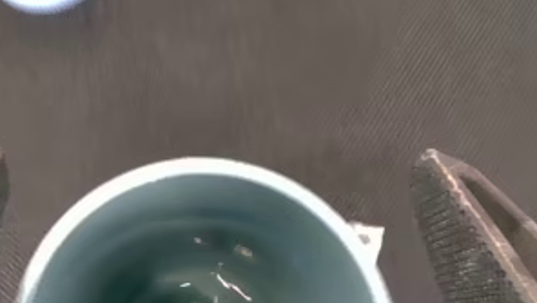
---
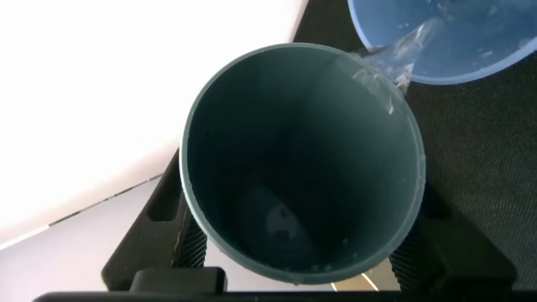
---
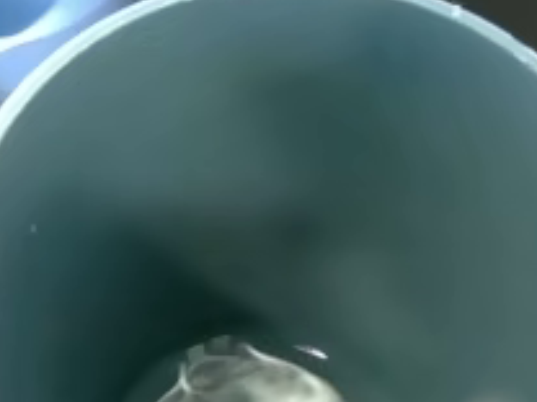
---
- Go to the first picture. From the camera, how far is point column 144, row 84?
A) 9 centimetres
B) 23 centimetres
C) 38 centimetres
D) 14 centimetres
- B
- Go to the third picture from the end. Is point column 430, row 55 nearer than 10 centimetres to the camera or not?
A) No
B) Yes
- A
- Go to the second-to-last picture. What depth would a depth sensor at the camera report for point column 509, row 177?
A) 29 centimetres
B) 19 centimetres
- B
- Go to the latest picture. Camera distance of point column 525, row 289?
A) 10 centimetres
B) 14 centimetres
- A
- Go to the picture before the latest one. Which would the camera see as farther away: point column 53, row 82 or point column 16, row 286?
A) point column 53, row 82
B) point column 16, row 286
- B
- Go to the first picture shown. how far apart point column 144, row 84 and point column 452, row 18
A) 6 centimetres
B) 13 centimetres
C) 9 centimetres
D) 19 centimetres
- B
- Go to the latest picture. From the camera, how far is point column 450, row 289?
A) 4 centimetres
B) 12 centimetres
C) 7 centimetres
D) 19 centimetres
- B
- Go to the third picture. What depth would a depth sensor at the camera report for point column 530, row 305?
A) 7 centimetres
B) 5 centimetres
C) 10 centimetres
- C
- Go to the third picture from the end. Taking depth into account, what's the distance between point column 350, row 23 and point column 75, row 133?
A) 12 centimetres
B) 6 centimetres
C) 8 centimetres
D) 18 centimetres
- A
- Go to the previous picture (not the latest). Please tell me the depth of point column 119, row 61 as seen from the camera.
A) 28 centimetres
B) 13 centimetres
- A
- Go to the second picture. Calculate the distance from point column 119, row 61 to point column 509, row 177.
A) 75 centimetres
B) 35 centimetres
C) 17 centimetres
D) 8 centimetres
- B
